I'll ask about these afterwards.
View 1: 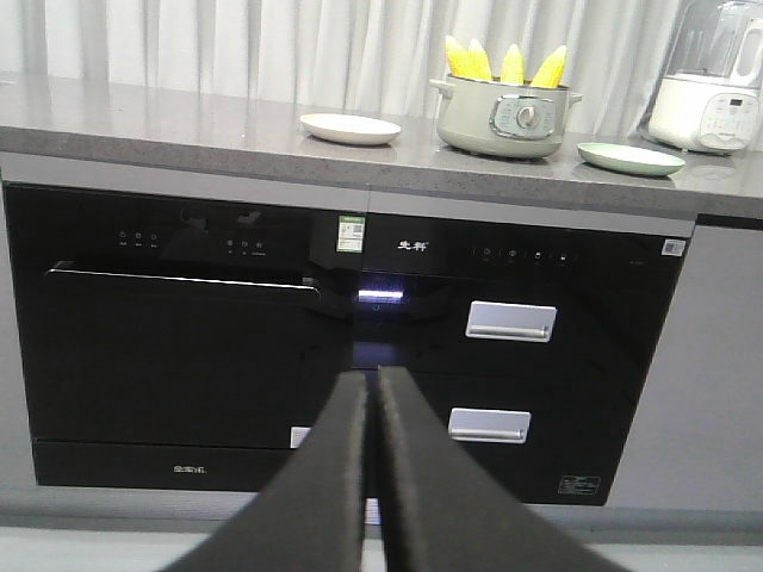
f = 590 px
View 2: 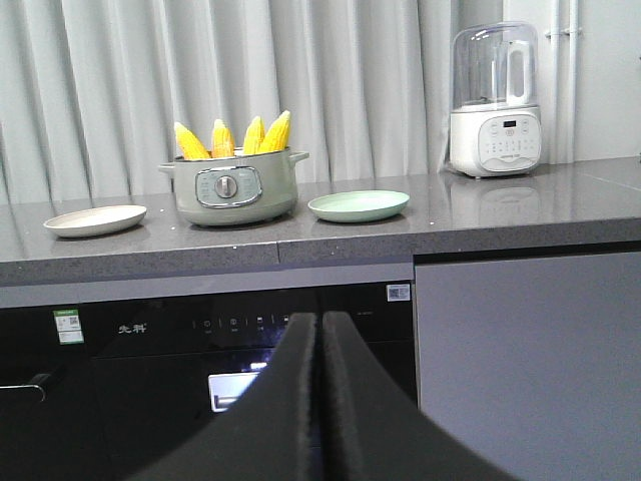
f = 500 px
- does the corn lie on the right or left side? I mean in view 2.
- Left
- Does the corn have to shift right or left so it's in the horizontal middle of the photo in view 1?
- Left
